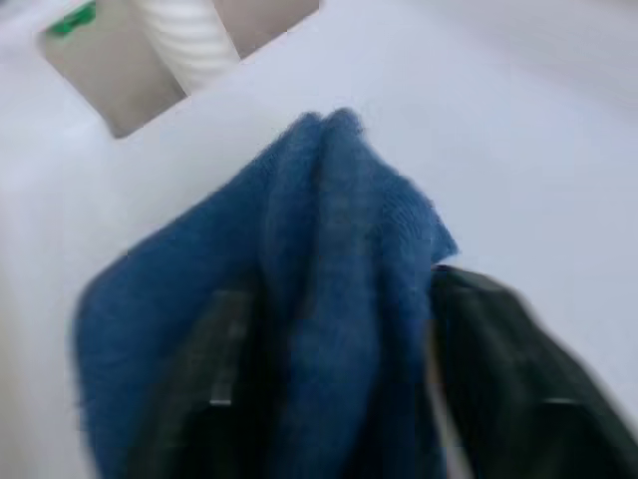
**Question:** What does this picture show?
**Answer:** A blurry close-up of a dark blue piece of fabric bunched up between black gripper fingers over a white surface.

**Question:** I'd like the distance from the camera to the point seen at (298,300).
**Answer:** Approximately 0.074 meters.

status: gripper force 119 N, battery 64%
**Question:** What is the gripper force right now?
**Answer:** 119 N

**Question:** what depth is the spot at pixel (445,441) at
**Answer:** Close to 0.070 meters.

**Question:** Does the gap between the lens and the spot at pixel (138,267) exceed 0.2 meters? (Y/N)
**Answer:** N

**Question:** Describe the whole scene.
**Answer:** A dark blue cloth is bunched up between the dark fingers of a gripper, in front of a plain white surface. At the top left there is a greyish opening with a white ridged object across it and a small patch of green. The picture is blurry, especially near the gripper.

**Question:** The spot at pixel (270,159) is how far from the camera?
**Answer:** The camera is 0.103 meters from the spot at pixel (270,159).

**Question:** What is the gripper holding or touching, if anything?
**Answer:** It seems to be gripping a dark blue piece of cloth.

